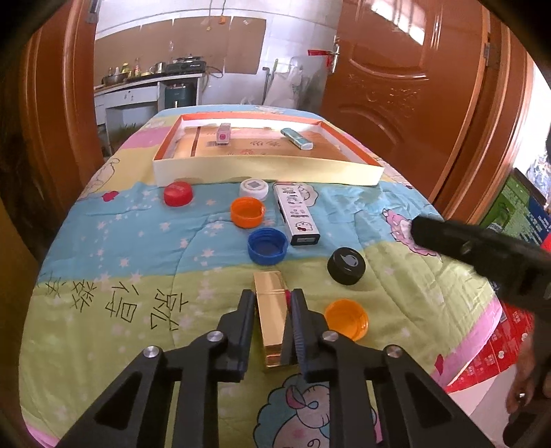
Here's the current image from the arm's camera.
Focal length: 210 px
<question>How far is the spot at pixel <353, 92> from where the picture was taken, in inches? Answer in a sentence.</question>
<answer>The z-distance from the camera to the spot at pixel <353, 92> is 29.2 inches.</answer>
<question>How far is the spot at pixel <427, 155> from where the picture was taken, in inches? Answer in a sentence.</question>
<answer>The z-distance from the camera to the spot at pixel <427, 155> is 19.2 inches.</answer>
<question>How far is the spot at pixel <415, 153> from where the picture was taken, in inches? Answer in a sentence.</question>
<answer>The z-distance from the camera to the spot at pixel <415, 153> is 21.0 inches.</answer>
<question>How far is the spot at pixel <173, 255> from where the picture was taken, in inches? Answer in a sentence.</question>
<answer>The z-distance from the camera to the spot at pixel <173, 255> is 5.9 inches.</answer>
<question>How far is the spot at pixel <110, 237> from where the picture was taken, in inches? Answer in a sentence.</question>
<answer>The z-distance from the camera to the spot at pixel <110, 237> is 5.7 inches.</answer>
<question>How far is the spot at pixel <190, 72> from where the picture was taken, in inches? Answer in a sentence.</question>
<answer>The z-distance from the camera to the spot at pixel <190, 72> is 43.4 inches.</answer>
